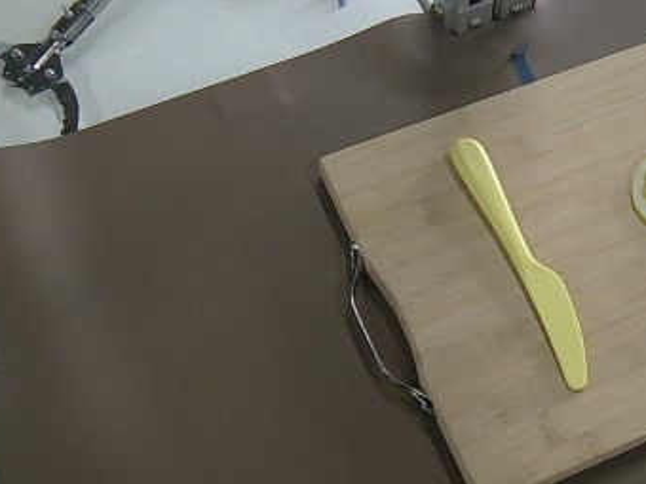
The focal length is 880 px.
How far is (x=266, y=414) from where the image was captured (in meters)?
0.496

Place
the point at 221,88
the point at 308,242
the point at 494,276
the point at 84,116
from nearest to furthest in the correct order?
the point at 494,276
the point at 308,242
the point at 221,88
the point at 84,116

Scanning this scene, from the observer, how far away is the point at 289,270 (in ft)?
1.770

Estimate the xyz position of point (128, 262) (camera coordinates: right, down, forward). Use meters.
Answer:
(-0.116, 0.013, 0.550)

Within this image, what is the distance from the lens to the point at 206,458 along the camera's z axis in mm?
487

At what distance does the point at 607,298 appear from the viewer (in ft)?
1.636

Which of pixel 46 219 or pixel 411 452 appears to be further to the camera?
pixel 46 219

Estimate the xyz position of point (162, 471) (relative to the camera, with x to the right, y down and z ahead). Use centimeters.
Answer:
(-8.7, 12.5, 48.6)

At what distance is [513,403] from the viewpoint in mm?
472

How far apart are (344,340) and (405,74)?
0.649 feet

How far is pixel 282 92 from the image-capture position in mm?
605

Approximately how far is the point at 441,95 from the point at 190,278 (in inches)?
8.08

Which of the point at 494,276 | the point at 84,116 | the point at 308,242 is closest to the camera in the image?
the point at 494,276

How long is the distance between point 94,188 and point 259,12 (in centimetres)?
27.7

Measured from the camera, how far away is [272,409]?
1.634 ft

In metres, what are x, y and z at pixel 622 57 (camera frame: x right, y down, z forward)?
(0.201, -0.125, 0.587)

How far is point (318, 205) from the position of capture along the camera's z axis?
0.560 m

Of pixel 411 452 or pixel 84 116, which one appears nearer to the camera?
pixel 411 452

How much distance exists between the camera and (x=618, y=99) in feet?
1.866

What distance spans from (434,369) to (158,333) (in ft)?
0.532

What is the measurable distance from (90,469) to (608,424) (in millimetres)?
283

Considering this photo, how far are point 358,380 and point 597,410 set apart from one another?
5.33 inches

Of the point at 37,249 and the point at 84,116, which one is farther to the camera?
the point at 84,116
